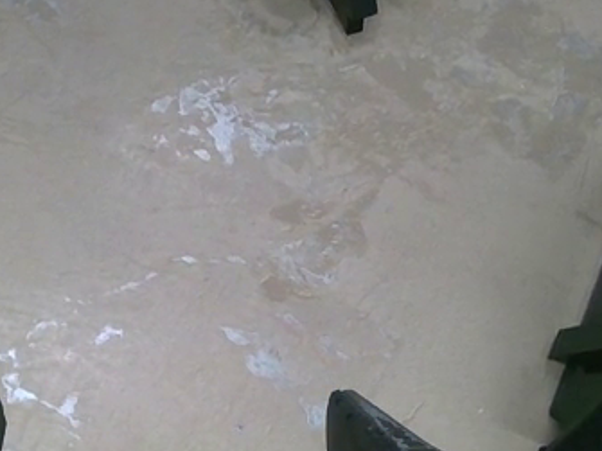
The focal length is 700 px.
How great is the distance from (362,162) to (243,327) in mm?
101

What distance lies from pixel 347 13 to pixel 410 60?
44mm

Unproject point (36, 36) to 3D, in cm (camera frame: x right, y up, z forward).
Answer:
(-13.3, 9.5, 34.6)

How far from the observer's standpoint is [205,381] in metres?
0.315

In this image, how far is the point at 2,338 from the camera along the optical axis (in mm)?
304

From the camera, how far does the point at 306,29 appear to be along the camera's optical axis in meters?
0.370

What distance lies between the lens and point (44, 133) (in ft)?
1.094

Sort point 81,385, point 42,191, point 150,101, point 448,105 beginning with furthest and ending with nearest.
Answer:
point 448,105
point 150,101
point 42,191
point 81,385

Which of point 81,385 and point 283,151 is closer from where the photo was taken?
point 81,385

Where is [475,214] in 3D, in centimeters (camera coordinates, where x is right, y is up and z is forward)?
(8.4, 0.4, 35.8)

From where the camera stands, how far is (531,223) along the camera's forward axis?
362mm

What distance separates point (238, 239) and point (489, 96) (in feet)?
0.489

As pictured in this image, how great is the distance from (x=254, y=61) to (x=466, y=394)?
192 mm

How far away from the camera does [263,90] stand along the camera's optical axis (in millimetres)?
358

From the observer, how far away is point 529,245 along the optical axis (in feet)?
1.176

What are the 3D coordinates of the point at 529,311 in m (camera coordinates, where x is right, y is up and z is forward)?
(0.108, -0.042, 0.349)

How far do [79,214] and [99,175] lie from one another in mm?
22

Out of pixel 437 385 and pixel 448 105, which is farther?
pixel 448 105

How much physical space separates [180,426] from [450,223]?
0.162 metres

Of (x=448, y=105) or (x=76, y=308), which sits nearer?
(x=76, y=308)

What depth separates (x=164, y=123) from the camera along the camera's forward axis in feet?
1.131

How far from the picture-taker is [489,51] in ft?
1.257

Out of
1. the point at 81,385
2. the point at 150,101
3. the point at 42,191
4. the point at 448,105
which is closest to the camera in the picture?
the point at 81,385
